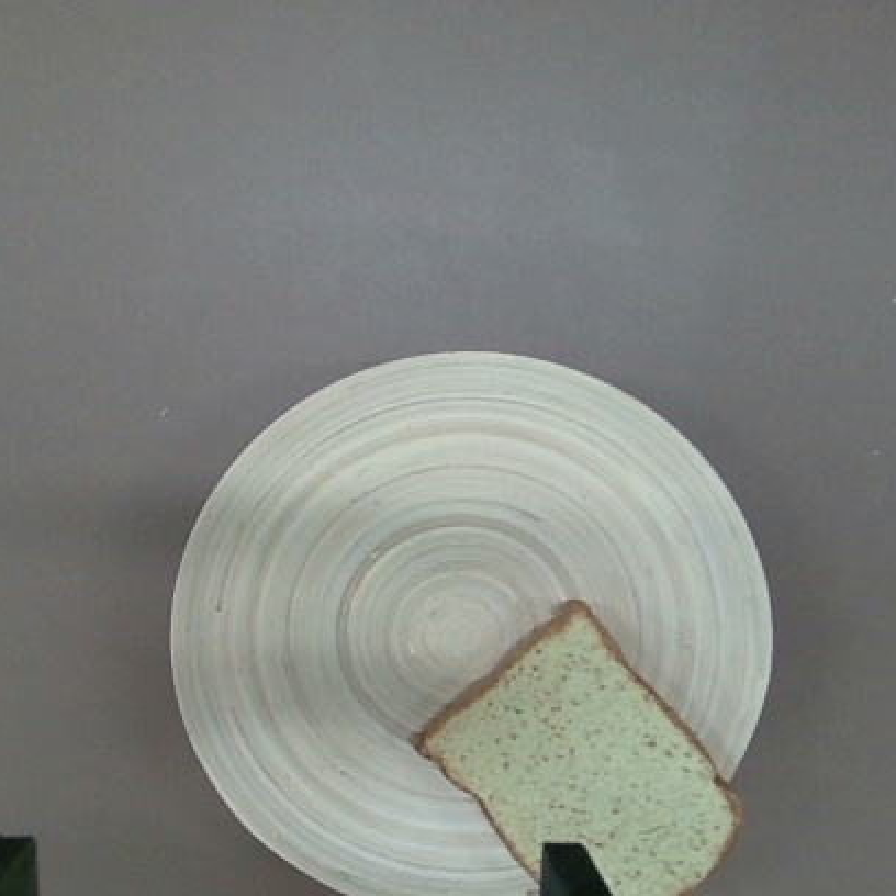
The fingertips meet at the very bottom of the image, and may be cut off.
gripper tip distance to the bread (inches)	11.6
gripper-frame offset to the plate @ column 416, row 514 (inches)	right by 1.8 / up by 1.9 / forward by 11.0
